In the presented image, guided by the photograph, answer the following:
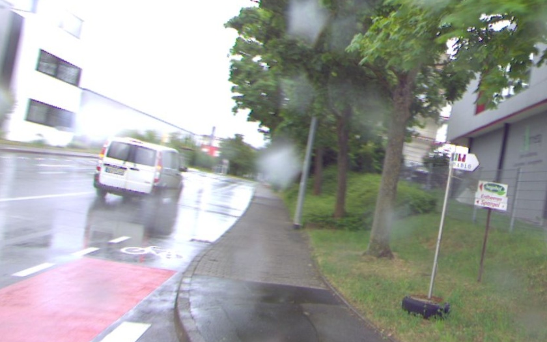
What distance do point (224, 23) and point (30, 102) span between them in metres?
38.7

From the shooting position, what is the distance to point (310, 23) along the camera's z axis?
1344cm

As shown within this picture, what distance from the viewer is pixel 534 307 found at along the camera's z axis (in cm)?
854

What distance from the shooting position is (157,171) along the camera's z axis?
64.7 ft

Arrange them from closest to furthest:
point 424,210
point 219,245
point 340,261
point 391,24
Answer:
point 391,24 < point 340,261 < point 219,245 < point 424,210

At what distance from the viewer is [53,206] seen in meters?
16.2

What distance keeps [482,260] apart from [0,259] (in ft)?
25.4

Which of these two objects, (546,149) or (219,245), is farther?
(546,149)

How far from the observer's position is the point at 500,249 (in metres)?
12.1

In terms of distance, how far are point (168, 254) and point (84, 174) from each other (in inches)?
343

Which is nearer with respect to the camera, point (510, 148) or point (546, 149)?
point (546, 149)

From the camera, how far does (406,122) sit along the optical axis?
12.0m

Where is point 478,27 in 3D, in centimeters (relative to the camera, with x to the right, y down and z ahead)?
(123, -84, 373)

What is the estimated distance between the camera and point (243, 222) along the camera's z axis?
65.5ft

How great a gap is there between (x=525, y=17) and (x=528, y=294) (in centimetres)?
690

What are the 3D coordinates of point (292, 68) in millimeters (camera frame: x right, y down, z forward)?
(405, -1929, 12825)

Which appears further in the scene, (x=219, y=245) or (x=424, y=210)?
(x=424, y=210)

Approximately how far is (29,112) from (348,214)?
39.4m

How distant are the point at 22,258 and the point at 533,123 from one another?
53.0 feet

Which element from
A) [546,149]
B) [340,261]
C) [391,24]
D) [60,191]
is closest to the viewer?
[391,24]

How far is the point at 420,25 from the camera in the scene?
5.12 meters

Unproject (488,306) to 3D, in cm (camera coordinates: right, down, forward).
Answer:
(288, 177, 829)

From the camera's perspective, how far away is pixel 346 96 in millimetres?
13642
